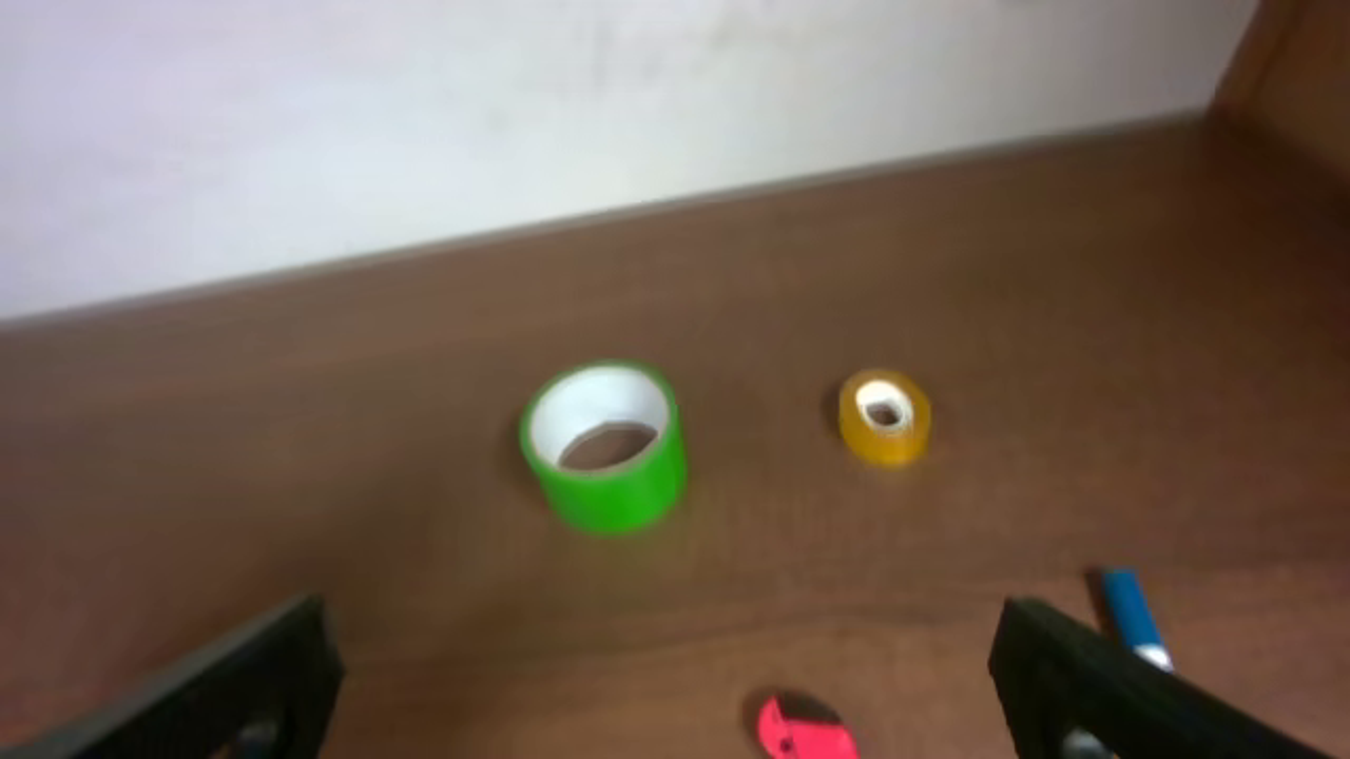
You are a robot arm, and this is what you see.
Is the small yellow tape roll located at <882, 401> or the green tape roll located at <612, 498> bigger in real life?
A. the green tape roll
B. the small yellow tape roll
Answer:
A
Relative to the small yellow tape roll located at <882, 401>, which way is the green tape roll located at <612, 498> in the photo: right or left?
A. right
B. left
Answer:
B
